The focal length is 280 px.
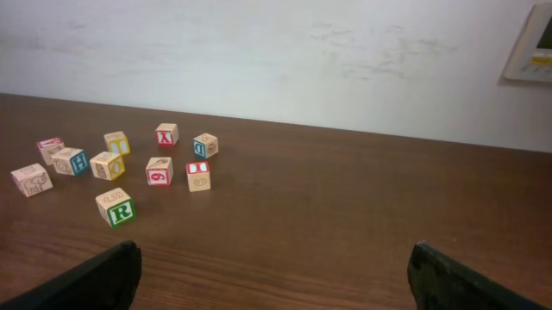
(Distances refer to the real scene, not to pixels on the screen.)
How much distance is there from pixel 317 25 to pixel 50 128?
567mm

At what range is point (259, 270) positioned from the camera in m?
0.291

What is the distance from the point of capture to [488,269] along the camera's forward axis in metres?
0.309

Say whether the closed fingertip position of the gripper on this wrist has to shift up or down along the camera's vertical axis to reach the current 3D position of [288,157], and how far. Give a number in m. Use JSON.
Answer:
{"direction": "up", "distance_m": 0.029}

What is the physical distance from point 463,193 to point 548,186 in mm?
168

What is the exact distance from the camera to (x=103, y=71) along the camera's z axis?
0.651 m

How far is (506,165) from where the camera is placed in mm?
525

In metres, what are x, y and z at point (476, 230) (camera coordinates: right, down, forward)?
(0.265, 0.100, 0.362)

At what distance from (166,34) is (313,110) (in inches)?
14.04

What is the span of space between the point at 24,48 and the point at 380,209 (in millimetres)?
842

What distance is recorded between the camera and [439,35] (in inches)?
20.42

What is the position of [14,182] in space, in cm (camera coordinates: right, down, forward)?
(-36.9, 4.1, 39.5)

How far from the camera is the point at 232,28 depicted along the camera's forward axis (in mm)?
569

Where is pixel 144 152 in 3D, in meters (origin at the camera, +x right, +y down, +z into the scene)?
(-0.227, -0.002, 0.491)

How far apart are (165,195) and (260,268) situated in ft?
0.591

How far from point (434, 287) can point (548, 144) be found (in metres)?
0.725

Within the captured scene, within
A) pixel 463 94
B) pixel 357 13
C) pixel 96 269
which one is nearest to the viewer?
pixel 96 269

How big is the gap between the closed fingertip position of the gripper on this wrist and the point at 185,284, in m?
0.218

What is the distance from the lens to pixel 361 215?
0.377 metres

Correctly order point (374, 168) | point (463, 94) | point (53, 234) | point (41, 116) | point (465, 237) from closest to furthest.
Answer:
point (53, 234) → point (465, 237) → point (374, 168) → point (463, 94) → point (41, 116)

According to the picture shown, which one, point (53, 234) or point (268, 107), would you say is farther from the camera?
point (268, 107)

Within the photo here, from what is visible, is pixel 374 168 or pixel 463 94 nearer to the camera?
pixel 374 168

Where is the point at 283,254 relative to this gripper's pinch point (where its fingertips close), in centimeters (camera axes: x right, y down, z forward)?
(1.1, 7.7, 21.7)

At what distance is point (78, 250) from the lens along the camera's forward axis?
0.300 meters

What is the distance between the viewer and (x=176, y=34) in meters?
0.589

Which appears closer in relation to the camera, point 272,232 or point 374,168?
point 272,232

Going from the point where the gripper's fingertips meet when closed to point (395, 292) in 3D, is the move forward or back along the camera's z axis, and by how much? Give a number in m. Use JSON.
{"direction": "forward", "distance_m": 0.182}
